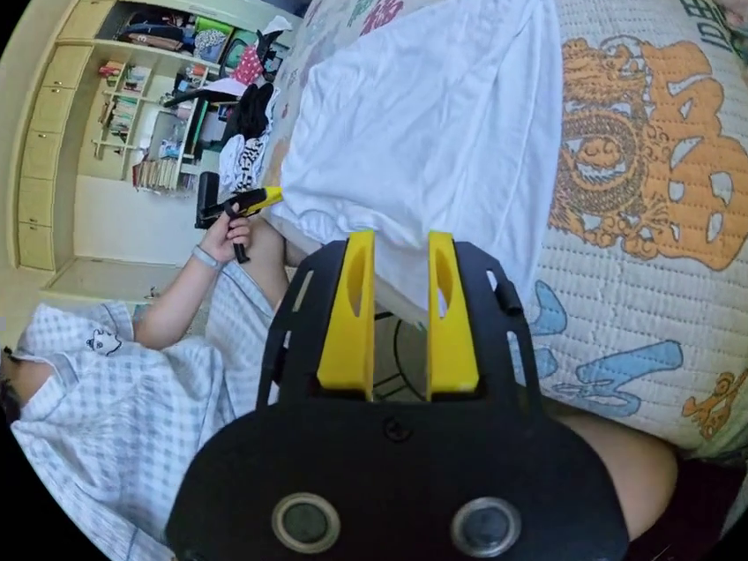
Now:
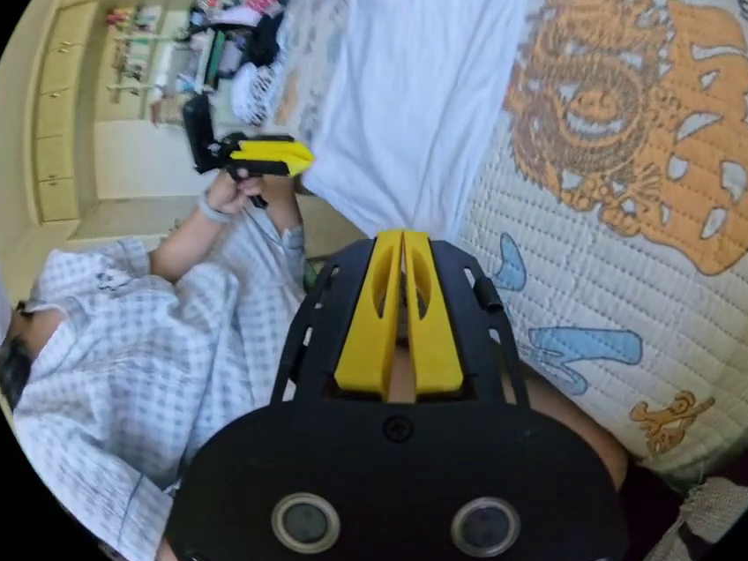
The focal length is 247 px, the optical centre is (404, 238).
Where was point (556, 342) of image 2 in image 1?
[605, 372]
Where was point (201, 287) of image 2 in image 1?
[187, 359]
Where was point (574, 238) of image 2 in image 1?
[604, 272]
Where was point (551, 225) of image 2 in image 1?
[581, 265]
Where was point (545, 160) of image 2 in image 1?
[565, 208]
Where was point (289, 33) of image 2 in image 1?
[277, 105]
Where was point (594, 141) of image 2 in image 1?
[605, 184]
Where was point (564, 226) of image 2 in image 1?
[594, 263]
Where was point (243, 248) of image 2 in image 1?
[233, 323]
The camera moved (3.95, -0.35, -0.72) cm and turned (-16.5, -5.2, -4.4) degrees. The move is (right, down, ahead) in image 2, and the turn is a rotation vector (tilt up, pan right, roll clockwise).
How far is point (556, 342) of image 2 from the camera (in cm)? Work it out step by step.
Same point in image 1: (605, 372)
Lens distortion: too large to triangulate
Depth ≈ 13.3 cm
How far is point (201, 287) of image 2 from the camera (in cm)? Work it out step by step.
Same point in image 1: (187, 359)
Lens distortion: too large to triangulate
Depth ≈ 31.6 cm
